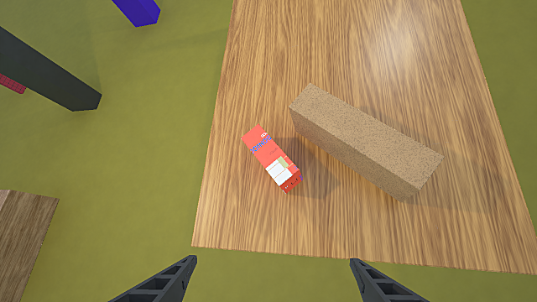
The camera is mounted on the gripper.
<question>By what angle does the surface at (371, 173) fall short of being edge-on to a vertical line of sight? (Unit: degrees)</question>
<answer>0°</answer>
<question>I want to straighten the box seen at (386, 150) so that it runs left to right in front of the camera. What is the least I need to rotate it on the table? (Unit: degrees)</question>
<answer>42°</answer>
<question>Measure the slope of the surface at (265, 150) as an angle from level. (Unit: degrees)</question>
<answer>0°</answer>
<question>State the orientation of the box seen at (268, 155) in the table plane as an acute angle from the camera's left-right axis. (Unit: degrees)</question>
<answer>53°</answer>
